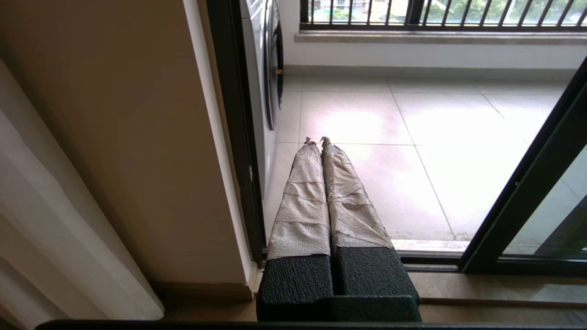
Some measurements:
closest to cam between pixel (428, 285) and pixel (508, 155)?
pixel (428, 285)

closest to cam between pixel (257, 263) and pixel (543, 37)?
pixel (257, 263)

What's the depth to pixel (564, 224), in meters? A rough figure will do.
0.87

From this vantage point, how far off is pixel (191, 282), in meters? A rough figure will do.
0.84

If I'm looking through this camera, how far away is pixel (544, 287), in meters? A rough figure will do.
0.94

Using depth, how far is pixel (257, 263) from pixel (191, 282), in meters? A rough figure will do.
0.21

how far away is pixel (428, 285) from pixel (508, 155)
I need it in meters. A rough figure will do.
0.95

